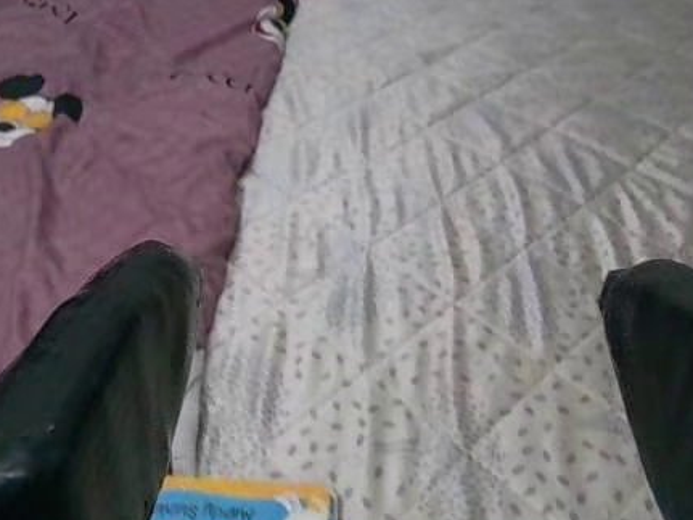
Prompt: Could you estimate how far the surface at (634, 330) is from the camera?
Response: 0.093 metres

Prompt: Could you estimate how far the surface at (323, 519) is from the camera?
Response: 0.417 metres

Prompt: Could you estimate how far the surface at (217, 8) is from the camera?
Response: 0.856 metres

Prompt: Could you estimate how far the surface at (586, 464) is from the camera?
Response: 0.450 metres

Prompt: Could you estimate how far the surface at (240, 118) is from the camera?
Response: 0.693 metres

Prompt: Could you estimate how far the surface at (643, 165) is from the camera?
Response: 0.688 metres

